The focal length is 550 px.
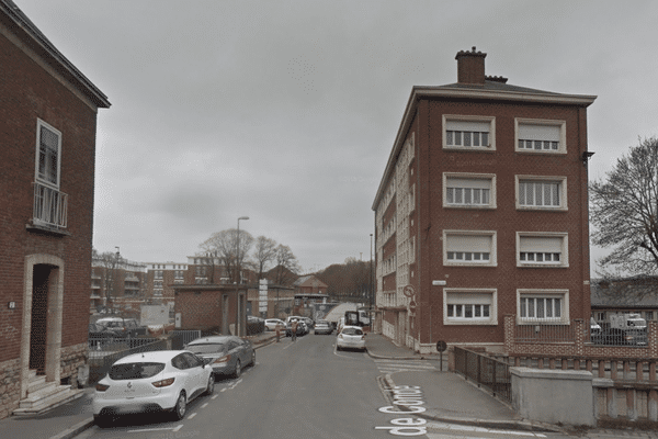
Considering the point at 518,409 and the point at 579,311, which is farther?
the point at 579,311

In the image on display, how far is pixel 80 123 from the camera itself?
15.2 m

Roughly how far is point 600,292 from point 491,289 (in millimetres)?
22084

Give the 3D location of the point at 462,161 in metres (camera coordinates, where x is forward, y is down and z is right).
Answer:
(26.86, -2.80, 6.48)

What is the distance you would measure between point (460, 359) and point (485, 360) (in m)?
3.82

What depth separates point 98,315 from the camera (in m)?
66.7

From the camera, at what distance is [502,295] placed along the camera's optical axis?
2631cm

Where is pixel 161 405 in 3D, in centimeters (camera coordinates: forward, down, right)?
(1081, 364, -327)

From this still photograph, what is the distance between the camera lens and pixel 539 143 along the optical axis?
27.6 m

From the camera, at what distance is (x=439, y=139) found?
2667 centimetres

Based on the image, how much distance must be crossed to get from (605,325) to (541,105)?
13.9 m

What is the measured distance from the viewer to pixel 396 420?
36.2 feet

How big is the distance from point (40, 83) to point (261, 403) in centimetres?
910

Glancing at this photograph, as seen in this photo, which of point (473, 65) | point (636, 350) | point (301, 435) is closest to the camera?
point (301, 435)

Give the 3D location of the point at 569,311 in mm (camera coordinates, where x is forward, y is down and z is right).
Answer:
(26578, 4406, 11581)

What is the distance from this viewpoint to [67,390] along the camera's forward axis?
1382 centimetres

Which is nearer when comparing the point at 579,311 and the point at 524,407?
the point at 524,407

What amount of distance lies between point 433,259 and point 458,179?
4.18 m

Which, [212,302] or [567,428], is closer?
[567,428]

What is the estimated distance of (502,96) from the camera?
2675 centimetres

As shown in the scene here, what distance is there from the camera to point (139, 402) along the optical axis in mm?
10781

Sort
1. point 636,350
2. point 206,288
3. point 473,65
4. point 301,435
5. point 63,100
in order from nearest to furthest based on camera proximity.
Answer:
point 301,435, point 63,100, point 636,350, point 473,65, point 206,288

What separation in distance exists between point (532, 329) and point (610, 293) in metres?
10.8
